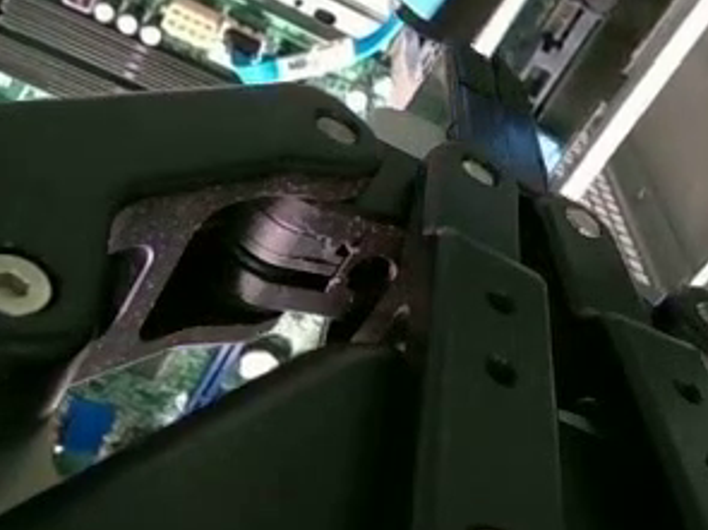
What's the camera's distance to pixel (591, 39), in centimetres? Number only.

21.8

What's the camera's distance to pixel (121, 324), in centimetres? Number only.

10.0

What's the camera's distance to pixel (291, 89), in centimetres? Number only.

11.5

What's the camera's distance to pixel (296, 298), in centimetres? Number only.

11.5

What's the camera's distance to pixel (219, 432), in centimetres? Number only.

7.7

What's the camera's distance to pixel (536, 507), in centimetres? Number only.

7.3

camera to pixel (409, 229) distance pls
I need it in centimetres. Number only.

11.2

